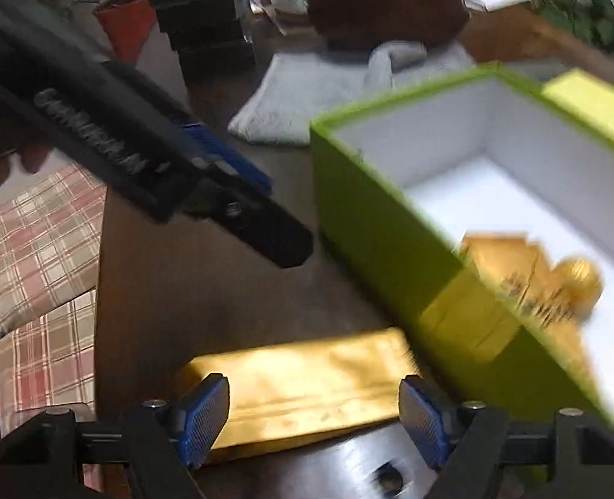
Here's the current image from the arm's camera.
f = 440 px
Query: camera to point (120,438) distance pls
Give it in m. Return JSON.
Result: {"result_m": 0.084}
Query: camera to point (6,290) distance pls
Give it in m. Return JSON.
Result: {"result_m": 0.705}
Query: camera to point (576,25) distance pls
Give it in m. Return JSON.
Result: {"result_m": 1.230}
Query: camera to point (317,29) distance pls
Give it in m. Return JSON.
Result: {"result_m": 0.538}
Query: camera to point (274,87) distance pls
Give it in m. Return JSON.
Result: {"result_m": 0.500}
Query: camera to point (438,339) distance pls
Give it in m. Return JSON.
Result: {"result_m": 0.242}
